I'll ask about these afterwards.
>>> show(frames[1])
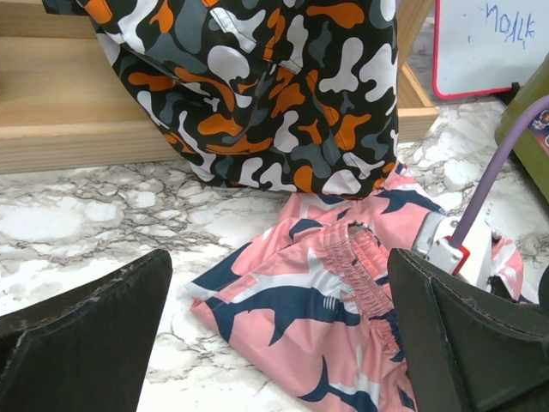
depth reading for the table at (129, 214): 40 centimeters
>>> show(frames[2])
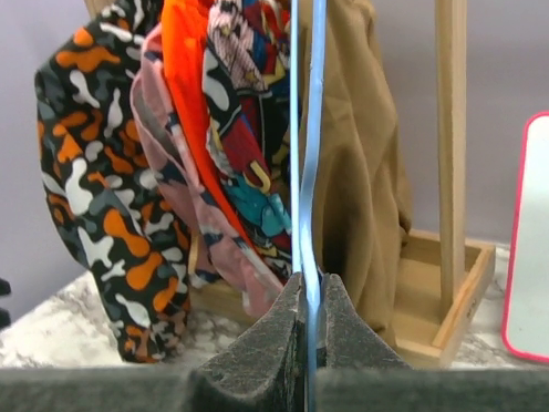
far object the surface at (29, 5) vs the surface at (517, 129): the surface at (29, 5)
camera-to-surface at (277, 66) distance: 39 centimeters
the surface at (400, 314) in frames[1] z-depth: 13 centimeters
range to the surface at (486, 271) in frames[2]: 63 centimeters
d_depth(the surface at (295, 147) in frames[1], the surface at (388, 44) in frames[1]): 12 centimeters
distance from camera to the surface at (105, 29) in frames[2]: 57 centimeters
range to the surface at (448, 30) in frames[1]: 54 centimeters
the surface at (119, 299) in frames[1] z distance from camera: 11 centimeters
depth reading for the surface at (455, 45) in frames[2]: 45 centimeters
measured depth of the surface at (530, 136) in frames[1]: 49 centimeters
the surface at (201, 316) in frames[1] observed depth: 34 centimeters
